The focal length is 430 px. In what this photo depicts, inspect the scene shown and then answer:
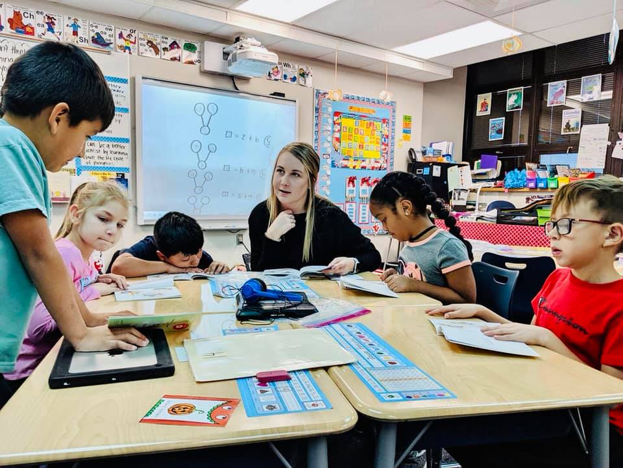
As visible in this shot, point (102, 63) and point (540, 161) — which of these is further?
point (540, 161)

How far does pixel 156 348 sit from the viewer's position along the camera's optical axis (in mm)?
885

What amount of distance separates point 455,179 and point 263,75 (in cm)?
251

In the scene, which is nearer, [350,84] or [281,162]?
[281,162]

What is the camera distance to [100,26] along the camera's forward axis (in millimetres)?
3211

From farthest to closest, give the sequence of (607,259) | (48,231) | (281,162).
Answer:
(281,162) → (607,259) → (48,231)

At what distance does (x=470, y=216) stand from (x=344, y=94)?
5.85 feet

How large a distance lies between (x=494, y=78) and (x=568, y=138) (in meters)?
1.25

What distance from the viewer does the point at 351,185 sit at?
462 cm

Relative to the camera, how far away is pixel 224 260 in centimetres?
390

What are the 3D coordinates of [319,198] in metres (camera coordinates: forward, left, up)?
(2.17, -0.04, 0.18)

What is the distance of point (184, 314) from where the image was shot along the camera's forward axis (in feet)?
3.15

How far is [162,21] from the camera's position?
3.36 m

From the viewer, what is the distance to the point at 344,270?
181 centimetres

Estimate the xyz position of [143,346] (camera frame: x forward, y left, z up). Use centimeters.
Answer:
(89, 35, -23)

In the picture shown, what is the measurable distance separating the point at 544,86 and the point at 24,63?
537 centimetres

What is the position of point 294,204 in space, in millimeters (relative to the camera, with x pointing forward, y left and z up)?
(2090, 80, 143)

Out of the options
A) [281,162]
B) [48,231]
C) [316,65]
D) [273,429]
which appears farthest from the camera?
[316,65]

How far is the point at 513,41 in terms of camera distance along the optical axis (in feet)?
9.30

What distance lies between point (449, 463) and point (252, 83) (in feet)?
10.8

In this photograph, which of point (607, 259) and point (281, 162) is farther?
point (281, 162)

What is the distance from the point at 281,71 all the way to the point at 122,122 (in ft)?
5.04

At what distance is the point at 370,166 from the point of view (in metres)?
4.71
